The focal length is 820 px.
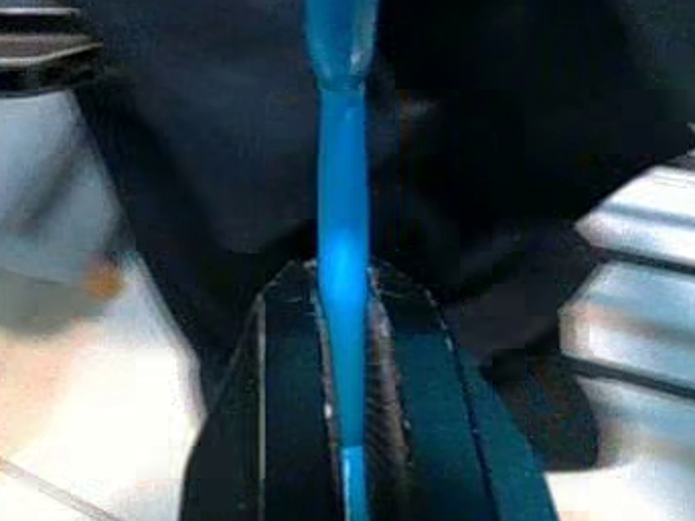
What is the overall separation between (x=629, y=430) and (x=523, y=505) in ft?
2.76

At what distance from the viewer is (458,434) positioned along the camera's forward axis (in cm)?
7.6

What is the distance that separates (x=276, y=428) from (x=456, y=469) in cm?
1.6

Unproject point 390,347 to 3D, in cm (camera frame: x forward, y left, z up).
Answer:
(8.2, -0.4, -0.8)

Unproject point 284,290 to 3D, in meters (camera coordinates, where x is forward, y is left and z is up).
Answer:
(0.089, 0.007, -0.003)

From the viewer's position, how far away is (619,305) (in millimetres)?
892

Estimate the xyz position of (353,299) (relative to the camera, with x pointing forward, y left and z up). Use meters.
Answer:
(0.090, 0.000, -0.004)

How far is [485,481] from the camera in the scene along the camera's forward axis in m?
0.07

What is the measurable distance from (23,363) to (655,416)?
29.96 inches

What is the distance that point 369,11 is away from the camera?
0.08 meters

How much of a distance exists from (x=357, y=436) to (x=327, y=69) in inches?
1.49

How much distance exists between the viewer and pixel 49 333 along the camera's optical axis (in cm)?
107.8

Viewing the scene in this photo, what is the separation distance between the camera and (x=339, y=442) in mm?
76

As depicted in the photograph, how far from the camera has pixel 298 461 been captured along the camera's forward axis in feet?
0.23

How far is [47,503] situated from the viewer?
3.216 ft

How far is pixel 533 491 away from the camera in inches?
2.92
